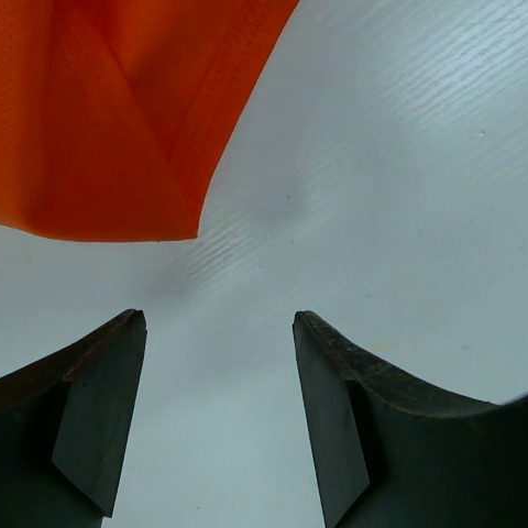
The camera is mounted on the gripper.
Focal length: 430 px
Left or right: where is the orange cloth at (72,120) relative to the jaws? left
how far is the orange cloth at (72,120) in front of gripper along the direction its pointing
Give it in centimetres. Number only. 4.7
